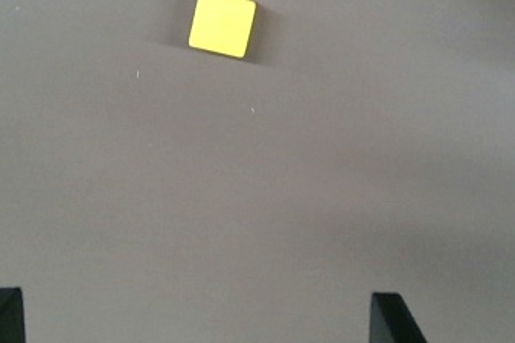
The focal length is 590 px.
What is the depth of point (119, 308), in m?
0.62
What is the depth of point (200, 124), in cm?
57.9
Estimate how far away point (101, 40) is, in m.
0.57
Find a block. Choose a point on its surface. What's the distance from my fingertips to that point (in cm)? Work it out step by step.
Where the fingertips would meet: at (202, 307), depth ~ 16.4 cm
Block: at (223, 17), depth ~ 50.9 cm
Ahead = object depth - fingertip depth = 50.9 - 16.4 = 34.5 cm
Right of the fingertips ~ -0.5 cm
Down from the fingertips ~ -12.4 cm
Total distance = sqrt(ahead**2 + right**2 + down**2) = sqrt(34.5**2 + (-0.5)**2 + (-12.4)**2) = 36.7 cm
